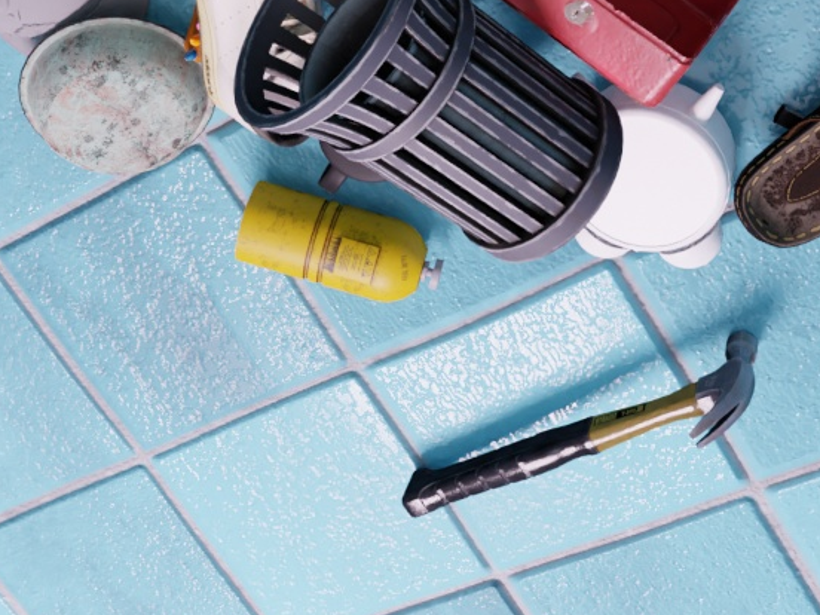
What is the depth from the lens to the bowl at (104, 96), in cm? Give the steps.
Edges: (20, 97), (210, 97)
True span across the view ≈ 15.2 cm
Apparent span = 210 − 20 = 190 px
Focal length ≈ 1360 px
Depth = focal length × true span / apparent span = 1360 × 15.2 / 190 = 108.8 cm
